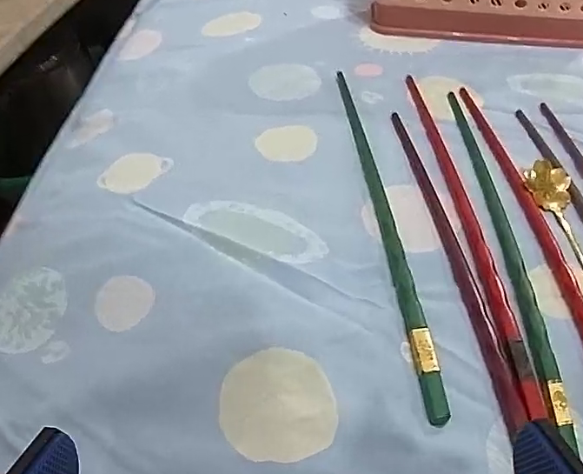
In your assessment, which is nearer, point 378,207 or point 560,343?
point 560,343

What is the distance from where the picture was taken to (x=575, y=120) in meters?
0.299

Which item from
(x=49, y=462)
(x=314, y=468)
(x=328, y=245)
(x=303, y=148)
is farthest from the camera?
(x=303, y=148)

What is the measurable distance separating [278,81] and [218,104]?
4.5 cm

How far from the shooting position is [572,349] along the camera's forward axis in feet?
0.651

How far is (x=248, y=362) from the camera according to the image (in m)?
0.211

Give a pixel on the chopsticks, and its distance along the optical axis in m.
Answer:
(515, 271), 0.225 m

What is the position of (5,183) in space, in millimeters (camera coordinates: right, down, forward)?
(-345, -69, 580)

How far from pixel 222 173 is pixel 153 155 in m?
0.051

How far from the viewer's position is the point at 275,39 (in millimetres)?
393

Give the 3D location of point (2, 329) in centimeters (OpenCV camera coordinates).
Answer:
(-14.3, 4.4, 23.3)

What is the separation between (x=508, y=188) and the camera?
0.869 ft

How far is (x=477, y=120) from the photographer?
0.304 m

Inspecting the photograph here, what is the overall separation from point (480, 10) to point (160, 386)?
34.0cm

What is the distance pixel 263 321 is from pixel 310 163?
4.01 inches

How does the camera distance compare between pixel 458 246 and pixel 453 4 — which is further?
pixel 453 4

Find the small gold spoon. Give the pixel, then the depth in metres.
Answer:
(577,248), 0.234 metres

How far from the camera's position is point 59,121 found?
609 millimetres

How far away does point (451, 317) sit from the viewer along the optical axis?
0.216 m
